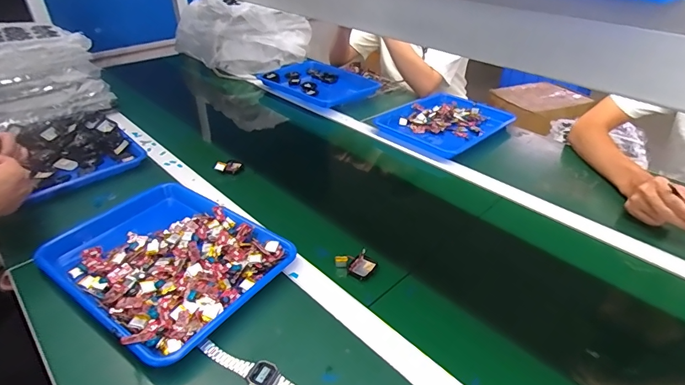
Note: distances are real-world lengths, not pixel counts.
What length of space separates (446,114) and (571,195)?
347mm

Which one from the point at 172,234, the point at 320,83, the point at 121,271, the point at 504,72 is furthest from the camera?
the point at 504,72

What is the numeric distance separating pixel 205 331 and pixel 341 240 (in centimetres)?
66.3

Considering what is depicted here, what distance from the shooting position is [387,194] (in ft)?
5.864

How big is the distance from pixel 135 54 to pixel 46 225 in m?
1.442

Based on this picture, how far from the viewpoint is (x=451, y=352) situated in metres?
0.530

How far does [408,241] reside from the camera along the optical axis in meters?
1.769

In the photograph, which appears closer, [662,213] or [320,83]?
[662,213]

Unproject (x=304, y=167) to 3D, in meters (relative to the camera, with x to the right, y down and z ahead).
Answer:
(-0.175, -0.117, 1.853)

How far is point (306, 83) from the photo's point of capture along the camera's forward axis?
1.173 m

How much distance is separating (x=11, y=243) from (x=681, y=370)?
53.46 inches

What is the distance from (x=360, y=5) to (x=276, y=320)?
0.392 m

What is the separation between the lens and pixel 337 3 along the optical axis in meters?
0.379

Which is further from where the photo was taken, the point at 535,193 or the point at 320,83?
the point at 320,83

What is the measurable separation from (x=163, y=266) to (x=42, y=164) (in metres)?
0.430

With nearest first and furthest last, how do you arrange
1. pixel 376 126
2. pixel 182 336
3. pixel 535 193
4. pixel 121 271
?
pixel 182 336
pixel 121 271
pixel 535 193
pixel 376 126

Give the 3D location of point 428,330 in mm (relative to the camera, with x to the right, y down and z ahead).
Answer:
(119, 190, 549)

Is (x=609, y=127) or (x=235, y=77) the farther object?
(x=235, y=77)

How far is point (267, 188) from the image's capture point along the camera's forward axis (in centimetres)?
89.1

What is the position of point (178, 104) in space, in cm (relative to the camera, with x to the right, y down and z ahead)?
(-55.1, -29.6, 135.1)

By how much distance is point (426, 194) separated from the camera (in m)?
1.690

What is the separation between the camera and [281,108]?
4.281 feet

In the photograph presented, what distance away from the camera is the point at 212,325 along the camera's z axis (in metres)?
0.497
